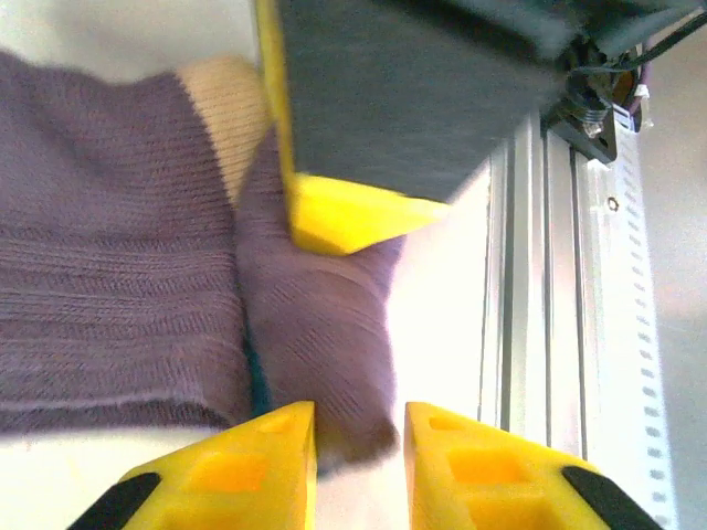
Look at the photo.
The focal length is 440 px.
Question: What's the distance from my viewpoint to the point at (118, 398)?
Options: 158 mm | 98 mm
Answer: 98 mm

Question: depth check: the point at (405, 278) beyond the point at (445, 115)?
Options: Yes | No
Answer: Yes

Question: Can you tell how far the point at (636, 63) is from the camera?
Options: 146 mm | 277 mm | 523 mm | 991 mm
Answer: 277 mm

Question: The point at (152, 242) is further than the point at (439, 448) by how much?
Options: 40 mm | 81 mm
Answer: 40 mm

Question: I want to know how far the point at (675, 290) is from the camera.
Options: 799 mm | 499 mm | 311 mm
Answer: 311 mm

Question: Let me check the distance from the point at (675, 290) to the point at (152, 242).
Options: 539 mm | 225 mm | 349 mm | 834 mm
Answer: 349 mm

Question: For the log: distance between the point at (405, 278) and the point at (445, 115)?
Options: 444 mm | 207 mm | 96 mm
Answer: 96 mm

Question: What's the straight distance from the point at (636, 63) over to the point at (118, 398)?
Options: 81 mm | 336 mm | 165 mm | 40 mm
Answer: 336 mm

